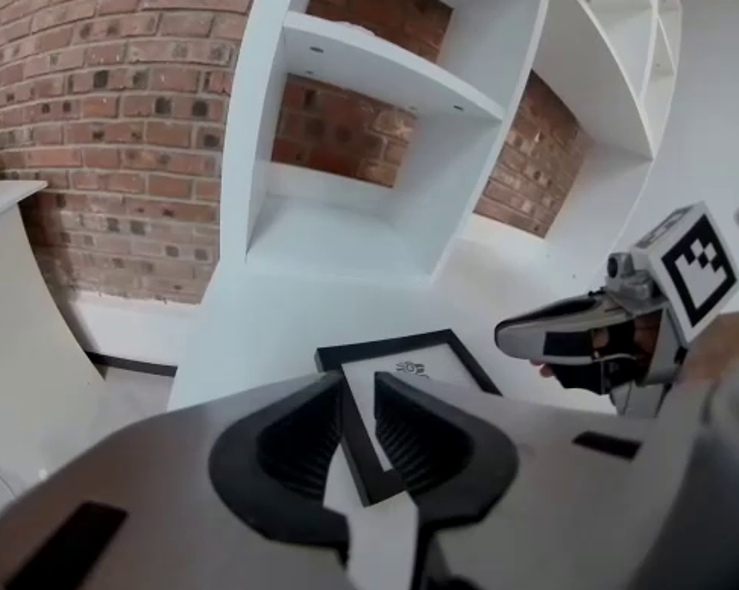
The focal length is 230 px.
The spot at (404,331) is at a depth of 249 mm.
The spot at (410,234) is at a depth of 389 mm.
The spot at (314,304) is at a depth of 234 mm.
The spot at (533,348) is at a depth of 154 mm.
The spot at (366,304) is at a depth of 262 mm.
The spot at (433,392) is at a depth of 87 mm.
